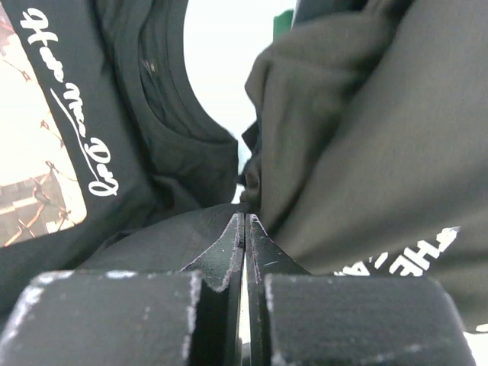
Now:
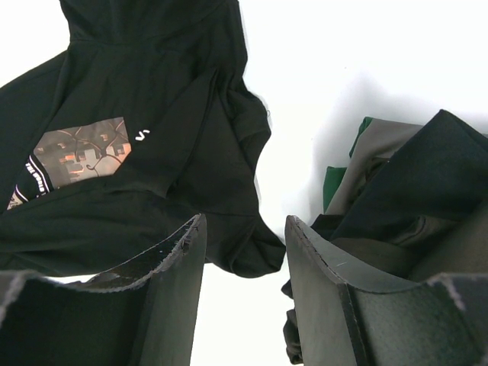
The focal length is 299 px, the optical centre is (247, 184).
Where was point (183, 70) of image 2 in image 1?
out of view
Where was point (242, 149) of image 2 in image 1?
[163, 15]
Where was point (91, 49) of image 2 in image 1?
out of view
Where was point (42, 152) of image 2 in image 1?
out of view
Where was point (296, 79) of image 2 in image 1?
out of view
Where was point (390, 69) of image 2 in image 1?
out of view
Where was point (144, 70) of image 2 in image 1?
out of view
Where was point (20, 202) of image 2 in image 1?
out of view
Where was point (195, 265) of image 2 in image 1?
on the gripper
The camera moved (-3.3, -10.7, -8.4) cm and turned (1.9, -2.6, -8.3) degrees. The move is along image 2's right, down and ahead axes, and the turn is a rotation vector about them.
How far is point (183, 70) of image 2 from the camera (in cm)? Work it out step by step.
Match in image 1: out of view, so can't triangulate
Depth by eye ≈ 33.8 cm
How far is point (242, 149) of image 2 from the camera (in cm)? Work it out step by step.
Match in image 1: (163, 15)
Lens distortion: small
With the camera's turn undone = (163, 15) rotated by (-1.9, 2.6, 8.3) degrees = (203, 20)
Shift in y = 20 − 149 = -129 px
Pixels from centre = 20 − 184 = -164 px
Depth = (focal length × move down − pixels from centre × move ahead) / shift = (299 × (-10.7) − (-164) × (-8.4)) / (-129) = (-3199.3 − 1377.6) / (-129) = -4576.9 / (-129) = 35.5 cm
